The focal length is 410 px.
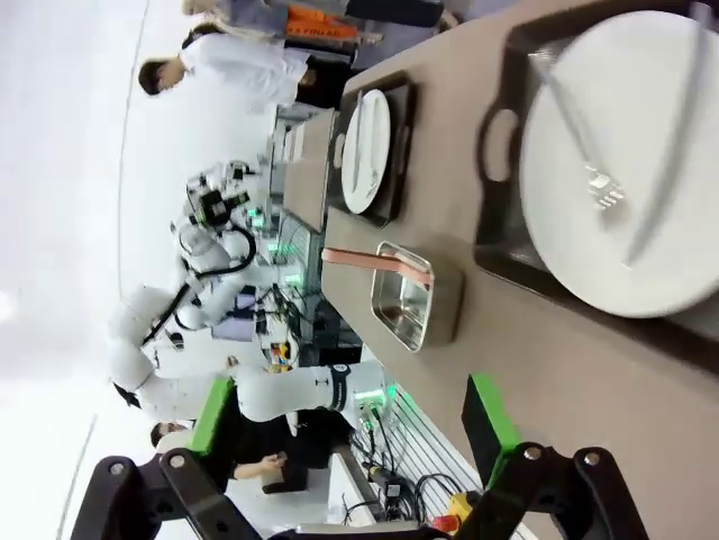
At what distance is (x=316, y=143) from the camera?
205.5cm

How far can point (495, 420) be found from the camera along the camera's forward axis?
0.363 ft

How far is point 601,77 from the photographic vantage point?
29.2 cm

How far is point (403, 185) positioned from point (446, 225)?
166mm

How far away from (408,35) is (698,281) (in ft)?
10.53

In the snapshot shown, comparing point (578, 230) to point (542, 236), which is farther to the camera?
point (542, 236)

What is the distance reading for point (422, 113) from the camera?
0.65 m

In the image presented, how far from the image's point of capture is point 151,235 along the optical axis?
3.77 metres

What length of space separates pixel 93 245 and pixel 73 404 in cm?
173.6

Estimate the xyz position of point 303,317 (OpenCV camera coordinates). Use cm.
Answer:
(-30.2, 21.5, 215.0)

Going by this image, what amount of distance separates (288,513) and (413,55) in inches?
122.32

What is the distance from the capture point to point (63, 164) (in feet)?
10.49

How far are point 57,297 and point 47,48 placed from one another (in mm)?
2631

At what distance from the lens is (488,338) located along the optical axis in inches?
18.84

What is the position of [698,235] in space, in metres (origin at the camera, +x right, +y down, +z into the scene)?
(0.240, -0.030, 0.218)

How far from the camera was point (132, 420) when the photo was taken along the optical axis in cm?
350.3

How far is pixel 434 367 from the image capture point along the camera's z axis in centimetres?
59.1

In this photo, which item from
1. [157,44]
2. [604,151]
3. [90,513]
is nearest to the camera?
[90,513]

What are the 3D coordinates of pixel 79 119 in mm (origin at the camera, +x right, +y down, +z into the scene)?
(-2774, -1551, 3129)

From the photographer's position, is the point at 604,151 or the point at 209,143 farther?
the point at 209,143

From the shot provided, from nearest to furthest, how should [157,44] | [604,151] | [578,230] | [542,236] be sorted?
[604,151] → [578,230] → [542,236] → [157,44]

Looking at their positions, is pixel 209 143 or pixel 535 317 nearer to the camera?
pixel 535 317

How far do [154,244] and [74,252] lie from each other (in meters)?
0.90
